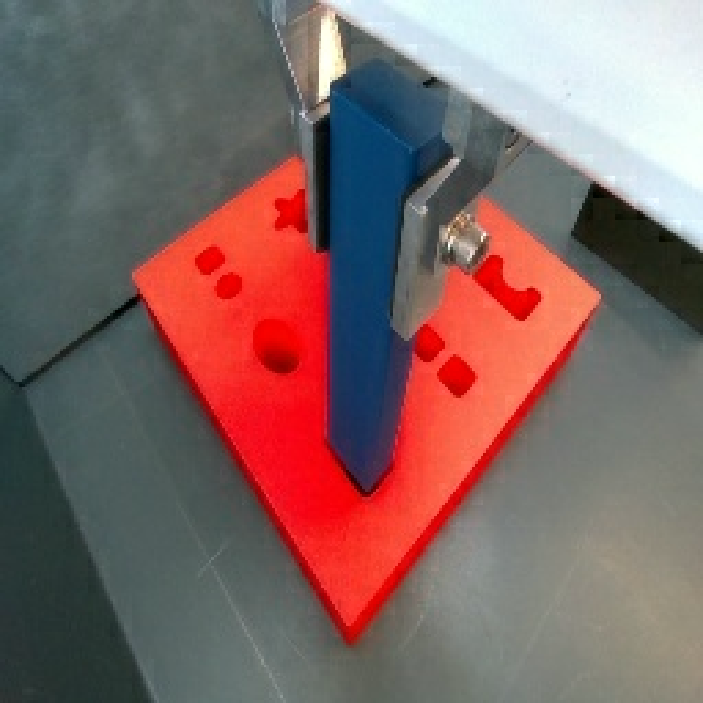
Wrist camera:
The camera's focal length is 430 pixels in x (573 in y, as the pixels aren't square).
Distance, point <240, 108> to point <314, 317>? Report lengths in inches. About 7.6 inches, straight-line.
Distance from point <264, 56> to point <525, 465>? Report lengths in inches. Estimated: 13.4 inches.
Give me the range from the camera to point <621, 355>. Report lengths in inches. Estimated at 12.7 inches.
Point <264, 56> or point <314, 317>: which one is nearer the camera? That would be point <314, 317>.
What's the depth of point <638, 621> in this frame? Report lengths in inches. I'd estimate 9.6 inches.
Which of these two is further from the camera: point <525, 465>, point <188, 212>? Point <188, 212>.
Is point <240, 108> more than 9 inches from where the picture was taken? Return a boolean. True
